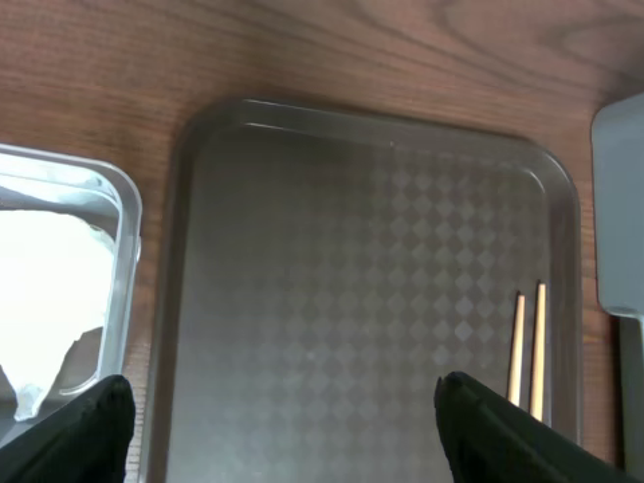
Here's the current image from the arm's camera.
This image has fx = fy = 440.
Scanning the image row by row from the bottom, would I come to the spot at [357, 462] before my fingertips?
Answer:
Yes
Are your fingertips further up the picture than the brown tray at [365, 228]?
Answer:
No
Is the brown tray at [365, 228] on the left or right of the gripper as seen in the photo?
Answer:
Right
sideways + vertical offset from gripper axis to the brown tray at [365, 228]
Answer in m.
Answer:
Right: 0.055 meters; down: 0.051 meters
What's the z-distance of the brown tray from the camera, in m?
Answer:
0.299 meters
